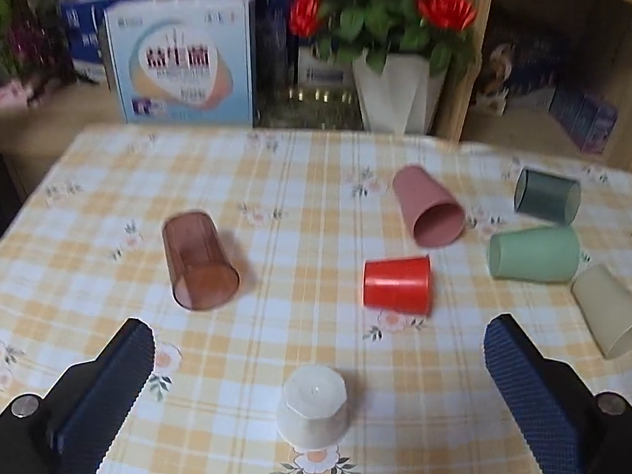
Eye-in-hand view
Of the box seen at column 180, row 58 and the red cup seen at column 399, row 283, the shallower in depth is the red cup.
Width-wise, the red cup seen at column 399, row 283 comes in at 6.6 centimetres.
The vase seen at column 399, row 100 has a depth from the camera of 64.1 centimetres.
